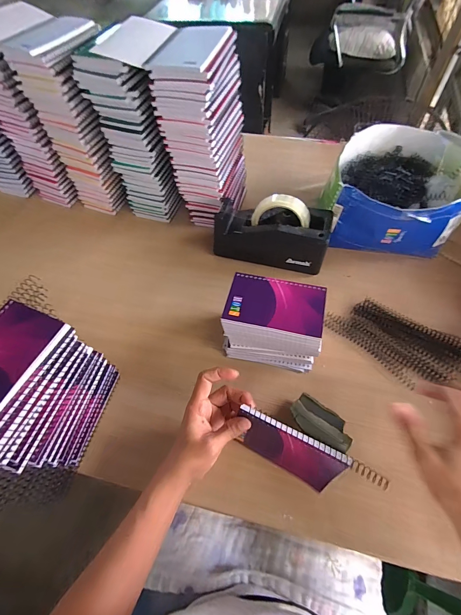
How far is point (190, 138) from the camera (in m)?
0.496
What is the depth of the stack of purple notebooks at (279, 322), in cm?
43.6
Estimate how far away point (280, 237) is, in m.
0.494
